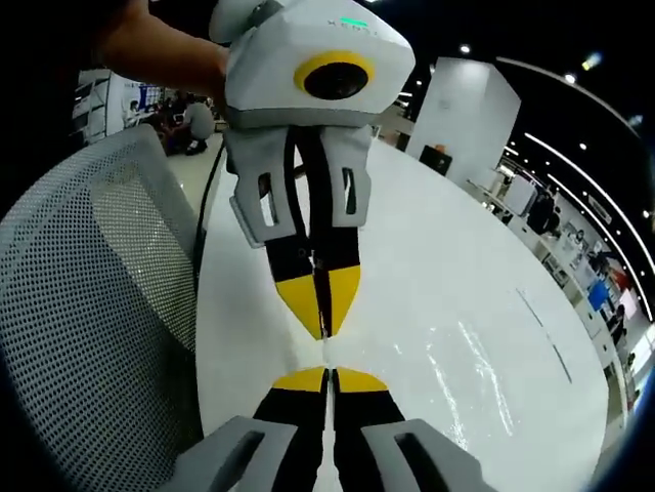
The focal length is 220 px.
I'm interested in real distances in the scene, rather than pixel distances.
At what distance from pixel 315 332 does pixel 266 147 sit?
11.1 centimetres

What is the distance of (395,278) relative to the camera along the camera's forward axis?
0.867ft

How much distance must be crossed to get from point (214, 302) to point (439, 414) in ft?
0.752

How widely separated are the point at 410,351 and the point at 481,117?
2.529m

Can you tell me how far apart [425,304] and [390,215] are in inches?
8.19

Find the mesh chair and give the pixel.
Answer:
[92,308]

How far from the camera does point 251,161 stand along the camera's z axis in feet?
0.320

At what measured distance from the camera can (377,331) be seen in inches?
7.78

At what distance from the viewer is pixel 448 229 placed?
1.465 feet

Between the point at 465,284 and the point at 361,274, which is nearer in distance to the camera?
the point at 361,274

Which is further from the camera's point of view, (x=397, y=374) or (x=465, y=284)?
(x=465, y=284)

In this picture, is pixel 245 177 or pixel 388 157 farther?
pixel 388 157

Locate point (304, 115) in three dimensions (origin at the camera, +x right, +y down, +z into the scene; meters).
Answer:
(-0.011, -0.068, 0.085)

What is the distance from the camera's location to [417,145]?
207.0cm

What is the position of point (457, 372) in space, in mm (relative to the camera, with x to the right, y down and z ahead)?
(138, 120, 177)

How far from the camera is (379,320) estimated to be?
20.9cm

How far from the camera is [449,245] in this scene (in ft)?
1.261

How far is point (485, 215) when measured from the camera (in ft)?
2.411
